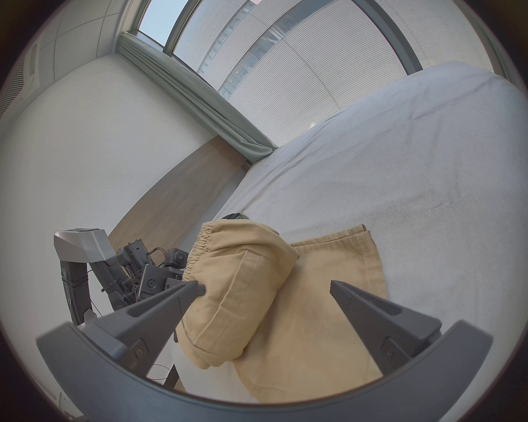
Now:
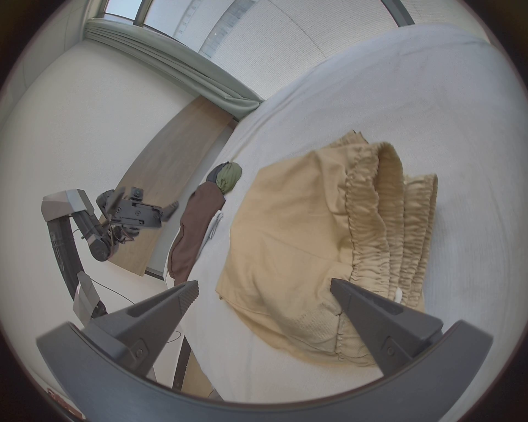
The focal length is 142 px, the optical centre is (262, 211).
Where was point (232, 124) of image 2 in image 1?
[245, 166]
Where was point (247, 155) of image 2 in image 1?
[258, 211]
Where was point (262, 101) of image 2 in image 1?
[275, 148]
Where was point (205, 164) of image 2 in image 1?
[215, 204]
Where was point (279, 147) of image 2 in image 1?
[290, 216]
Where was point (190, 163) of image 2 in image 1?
[201, 202]
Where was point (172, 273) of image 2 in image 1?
hidden
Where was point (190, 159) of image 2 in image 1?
[201, 197]
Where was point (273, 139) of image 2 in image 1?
[284, 203]
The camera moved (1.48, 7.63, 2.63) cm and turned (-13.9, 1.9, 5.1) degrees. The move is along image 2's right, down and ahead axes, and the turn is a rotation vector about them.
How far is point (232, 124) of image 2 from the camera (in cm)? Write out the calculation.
Same point in image 1: (245, 166)
Lens distortion: too large to triangulate
Depth ≈ 119.9 cm
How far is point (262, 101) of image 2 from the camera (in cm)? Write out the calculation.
Same point in image 1: (275, 148)
Lens distortion: too large to triangulate
Depth ≈ 101.2 cm
